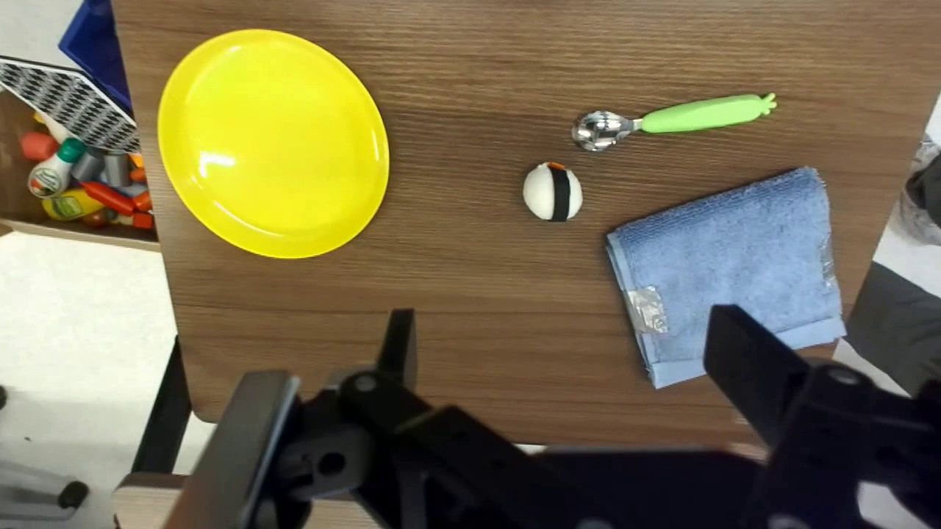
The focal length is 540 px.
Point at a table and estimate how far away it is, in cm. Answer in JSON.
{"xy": [484, 294], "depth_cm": 51.0}
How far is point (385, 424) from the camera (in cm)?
9.9
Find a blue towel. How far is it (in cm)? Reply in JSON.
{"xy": [727, 256], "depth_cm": 46.0}
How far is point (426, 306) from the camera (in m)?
0.518
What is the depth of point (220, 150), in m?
0.457
